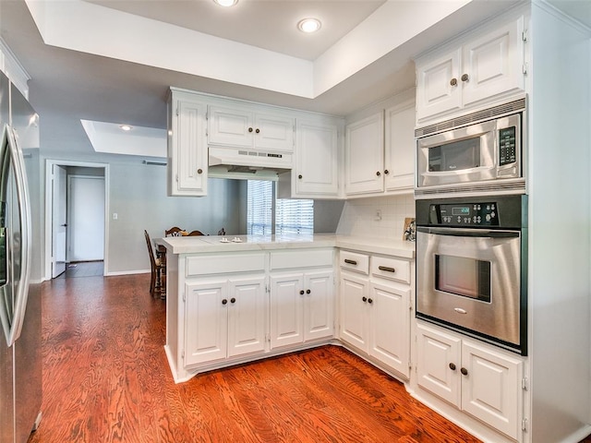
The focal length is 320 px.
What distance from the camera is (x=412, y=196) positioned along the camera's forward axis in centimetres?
275

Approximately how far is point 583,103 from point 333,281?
6.55 feet

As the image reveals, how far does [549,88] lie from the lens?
1.56 m

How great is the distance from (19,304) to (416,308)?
2.03m

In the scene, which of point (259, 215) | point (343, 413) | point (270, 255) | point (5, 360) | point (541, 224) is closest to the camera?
point (5, 360)

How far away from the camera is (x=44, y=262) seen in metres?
5.72

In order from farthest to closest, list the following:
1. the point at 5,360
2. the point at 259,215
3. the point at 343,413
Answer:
1. the point at 259,215
2. the point at 343,413
3. the point at 5,360

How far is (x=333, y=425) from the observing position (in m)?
1.79

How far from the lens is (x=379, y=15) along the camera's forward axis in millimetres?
2020

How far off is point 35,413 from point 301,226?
2.80 m

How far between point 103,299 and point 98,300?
7cm

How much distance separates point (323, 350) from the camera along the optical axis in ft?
9.14

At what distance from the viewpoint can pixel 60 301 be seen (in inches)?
171

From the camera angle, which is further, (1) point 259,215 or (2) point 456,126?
(1) point 259,215

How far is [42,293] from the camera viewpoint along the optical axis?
476 centimetres

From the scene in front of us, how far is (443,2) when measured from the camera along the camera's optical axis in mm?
1639

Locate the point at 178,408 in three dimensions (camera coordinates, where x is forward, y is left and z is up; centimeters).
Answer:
(194, 70, -112)

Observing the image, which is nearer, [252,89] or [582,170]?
[582,170]

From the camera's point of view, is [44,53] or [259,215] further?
[259,215]

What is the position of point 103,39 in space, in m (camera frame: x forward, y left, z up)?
(2.01, 1.19, 1.13)

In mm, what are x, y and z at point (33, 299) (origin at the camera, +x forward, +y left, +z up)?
(1593, 1286, -383)

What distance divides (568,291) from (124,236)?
21.8 feet

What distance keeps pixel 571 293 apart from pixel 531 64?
1.15 meters
